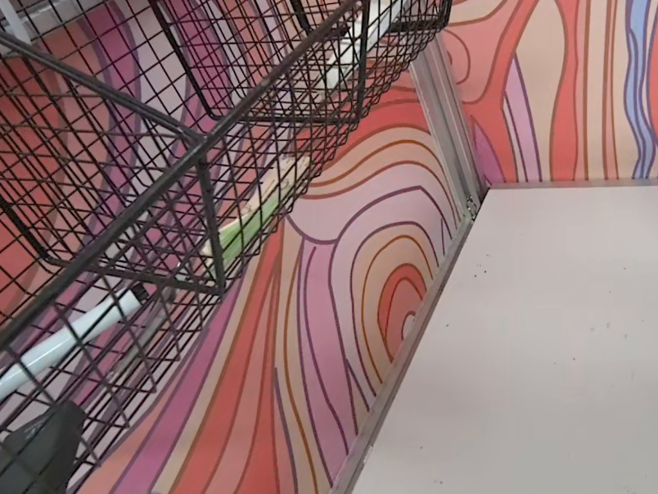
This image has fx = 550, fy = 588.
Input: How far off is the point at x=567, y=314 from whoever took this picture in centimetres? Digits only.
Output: 46.8
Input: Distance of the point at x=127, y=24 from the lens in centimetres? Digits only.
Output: 32.2
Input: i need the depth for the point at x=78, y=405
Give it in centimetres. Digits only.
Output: 21.1
